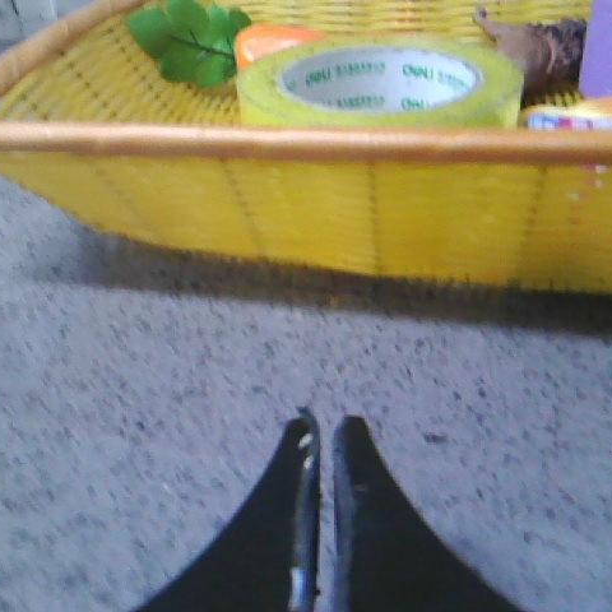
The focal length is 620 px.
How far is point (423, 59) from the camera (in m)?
0.28
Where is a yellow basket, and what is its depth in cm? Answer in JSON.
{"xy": [144, 156], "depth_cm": 18.9}
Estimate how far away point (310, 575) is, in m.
0.07
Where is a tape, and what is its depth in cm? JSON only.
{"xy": [369, 82], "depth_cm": 29.4}
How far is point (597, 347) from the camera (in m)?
0.20
